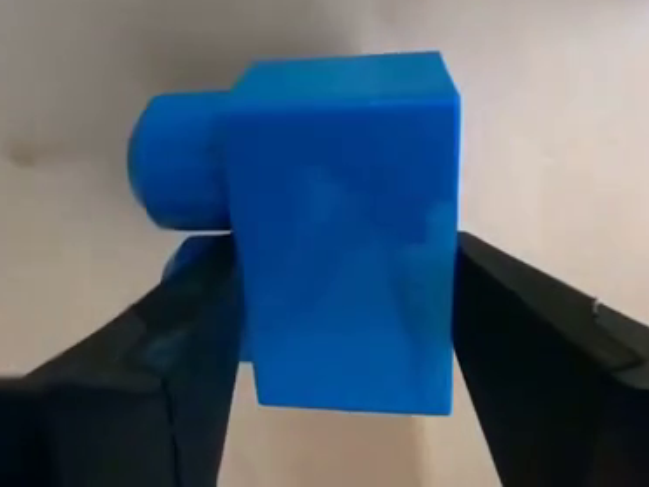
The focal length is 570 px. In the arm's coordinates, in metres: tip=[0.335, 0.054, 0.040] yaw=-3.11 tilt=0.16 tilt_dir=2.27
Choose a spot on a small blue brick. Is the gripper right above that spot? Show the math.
Small blue brick: pixel (341, 224)
Spot straight below the gripper: (338, 270)
Gap right in the picture ≈ -0.002 m
Gap up in the picture ≈ 0.018 m
Picture right, in the arm's axes = (cos(yaw), sin(yaw)) = (cos(-3.11), sin(-3.11)) = (-1.000, -0.032)
Picture up, in the arm's axes = (-sin(yaw), cos(yaw)) = (0.032, -1.000)
Move = gap right × picture right + gap up × picture up = -0.002 × (-1.000, -0.032) + 0.018 × (0.032, -1.000) = (0.003, -0.018) m
Goal = tip + move = (0.335, 0.054) + (0.003, -0.018) = (0.338, 0.036) m
Length of the move = √(0.003² + (-0.018)²) = 0.018 m
Lined up (within 0.02 m)? 0.018 < 0.02, so yes
